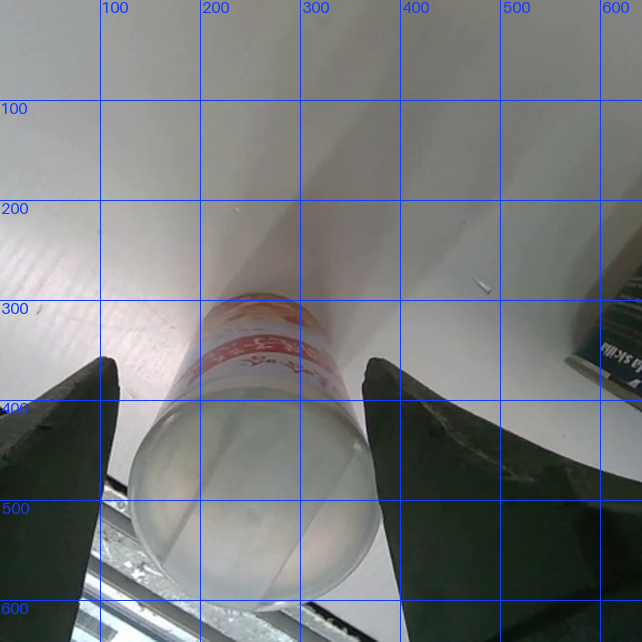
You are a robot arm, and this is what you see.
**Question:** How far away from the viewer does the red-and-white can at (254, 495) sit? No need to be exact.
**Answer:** The red-and-white can at (254, 495) sits 14 cm from the camera.

